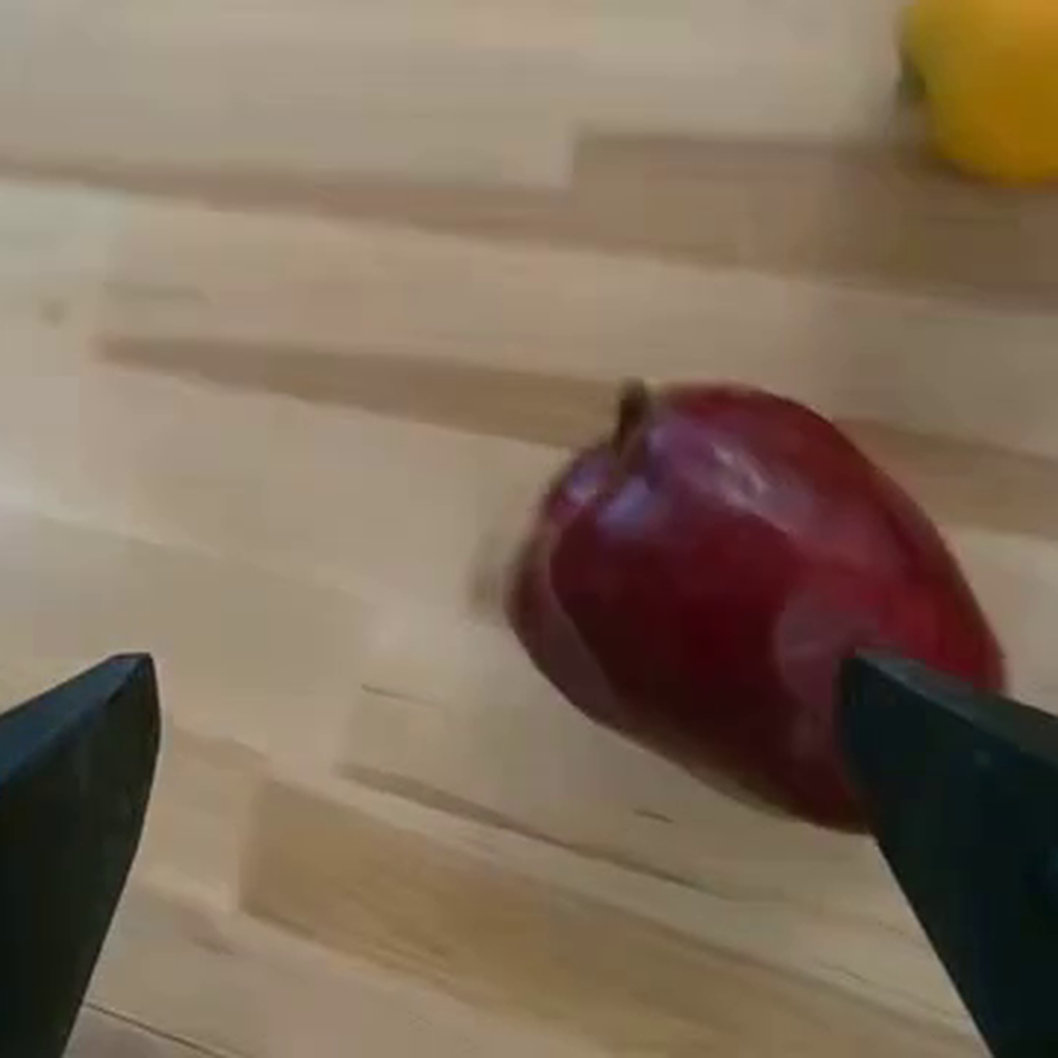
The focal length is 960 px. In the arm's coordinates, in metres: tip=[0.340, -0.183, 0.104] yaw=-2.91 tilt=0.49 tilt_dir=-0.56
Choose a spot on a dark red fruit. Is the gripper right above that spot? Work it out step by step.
Dark red fruit: pixel (733, 559)
Going straight down, the gripper lands at: (601, 641)
Error right in the image ≈ 0.022 m
Error up in the image ≈ 0.014 m
Image right, in the arm's axes = (cos(yaw), sin(yaw)) = (cos(-2.91), sin(-2.91)) = (-0.973, -0.230)
Image up, in the arm's axes = (-sin(yaw), cos(yaw)) = (0.230, -0.973)
Move = error right × image right + error up × image up = 0.022 × (-0.973, -0.230) + 0.014 × (0.230, -0.973) = (-0.018, -0.019) m
New position = tip + move = (0.340, -0.183) + (-0.018, -0.019) = (0.322, -0.202) m
Length of the move = √((-0.018)² + (-0.019)²) = 0.026 m
Lined up (within 0.02 m)? 0.026 ≥ 0.02, so no
